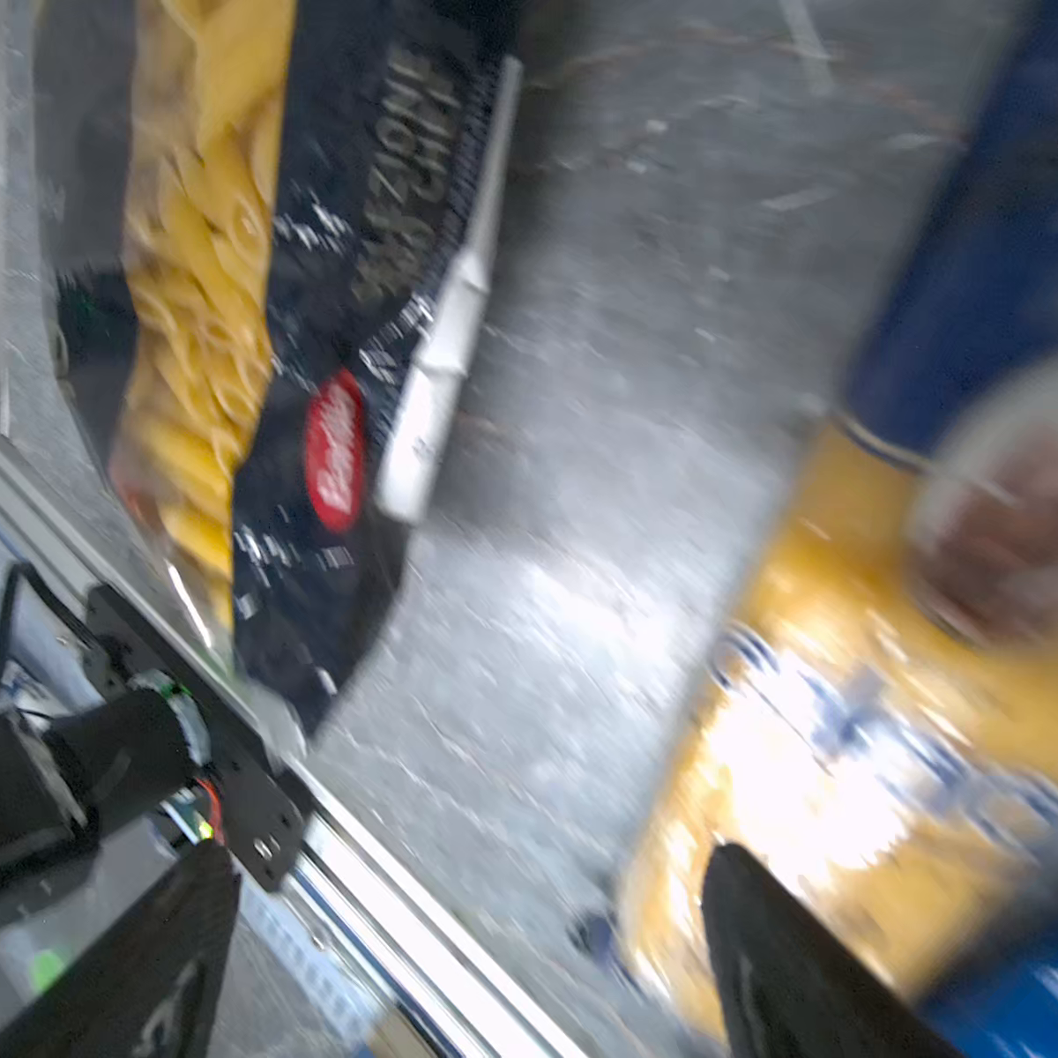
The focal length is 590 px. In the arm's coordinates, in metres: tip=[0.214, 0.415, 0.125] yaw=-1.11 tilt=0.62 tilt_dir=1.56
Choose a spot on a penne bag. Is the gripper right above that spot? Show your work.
Penne bag: pixel (274, 145)
Where the gripper would land: (655, 635)
Offset right in the picture ≈ -0.062 m
Offset up in the picture ≈ 0.118 m
Picture right, in the arm's axes = (cos(yaw), sin(yaw)) = (cos(-1.11), sin(-1.11)) = (0.445, -0.896)
Picture up, in the arm's axes = (-sin(yaw), cos(yaw)) = (0.896, 0.445)
Move = offset right · picture right + offset up · picture up = -0.062 · (0.445, -0.896) + 0.118 · (0.896, 0.445) = (0.078, 0.108) m
Target = tip + move = (0.214, 0.415) + (0.078, 0.108) = (0.292, 0.523) m
Distance to move = √(0.078² + 0.108²) = 0.133 m
Lined up (within 0.02 m)? 0.133 ≥ 0.02, so no
